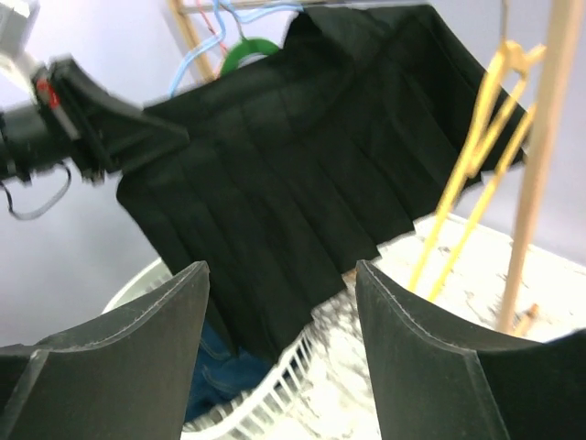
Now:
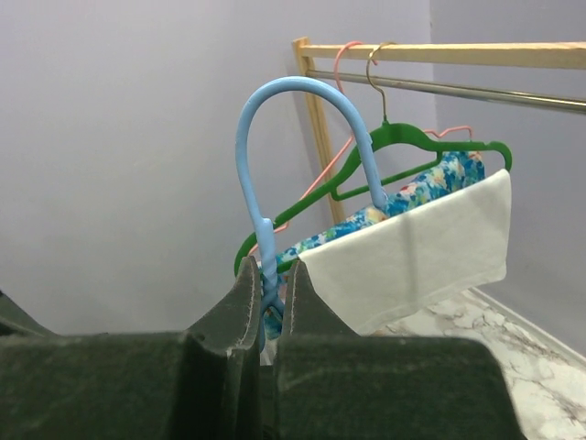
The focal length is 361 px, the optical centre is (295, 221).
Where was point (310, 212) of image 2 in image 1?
hidden
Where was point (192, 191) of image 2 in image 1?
hidden
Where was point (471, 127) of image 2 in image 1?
hidden
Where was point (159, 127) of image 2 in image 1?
hidden
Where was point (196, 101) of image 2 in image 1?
[85, 47]
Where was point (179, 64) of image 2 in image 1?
[59, 13]
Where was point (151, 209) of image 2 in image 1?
hidden
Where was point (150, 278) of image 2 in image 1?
[82, 215]
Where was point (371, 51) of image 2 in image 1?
out of view
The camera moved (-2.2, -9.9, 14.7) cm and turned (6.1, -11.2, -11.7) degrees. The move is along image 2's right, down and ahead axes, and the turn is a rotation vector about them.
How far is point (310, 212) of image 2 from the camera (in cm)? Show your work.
Match in image 1: hidden, so can't triangulate
Estimated depth: about 68.5 cm
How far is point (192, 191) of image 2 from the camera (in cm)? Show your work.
Match in image 1: hidden, so can't triangulate
Estimated depth: about 57.6 cm
